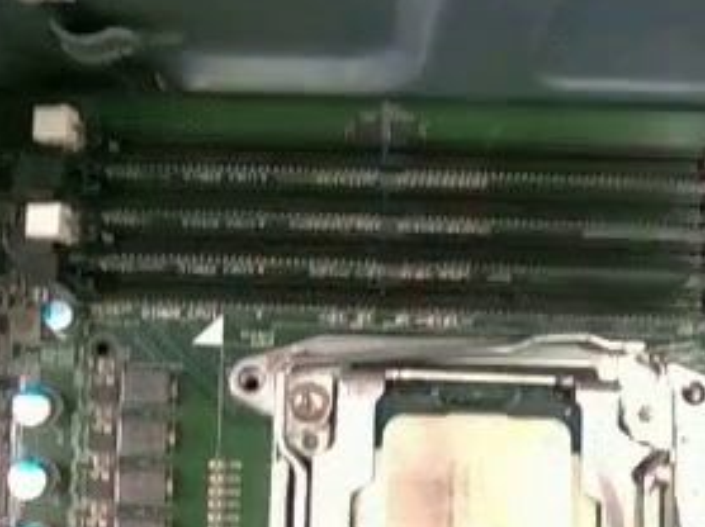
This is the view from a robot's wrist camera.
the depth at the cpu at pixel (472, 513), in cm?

20.0 cm

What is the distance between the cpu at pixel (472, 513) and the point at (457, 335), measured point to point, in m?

0.038 m

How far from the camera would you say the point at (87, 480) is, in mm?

205 mm

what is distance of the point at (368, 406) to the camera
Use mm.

206 mm

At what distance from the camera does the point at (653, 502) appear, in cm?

20.5 cm

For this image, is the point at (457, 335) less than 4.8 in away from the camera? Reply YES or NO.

NO

